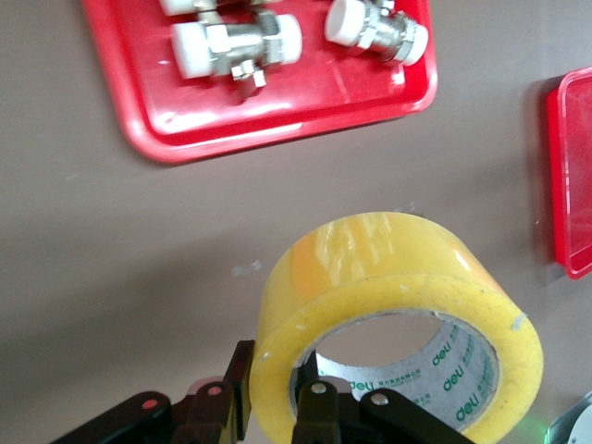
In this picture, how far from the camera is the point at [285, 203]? Approximately 380 millimeters.
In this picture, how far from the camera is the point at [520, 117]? Approximately 527 millimeters.
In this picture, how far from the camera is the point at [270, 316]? Approximately 128 millimeters.
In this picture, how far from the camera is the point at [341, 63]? Approximately 386 millimeters.
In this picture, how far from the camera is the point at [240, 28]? Approximately 299 millimeters.
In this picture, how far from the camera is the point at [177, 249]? Approximately 337 millimeters.
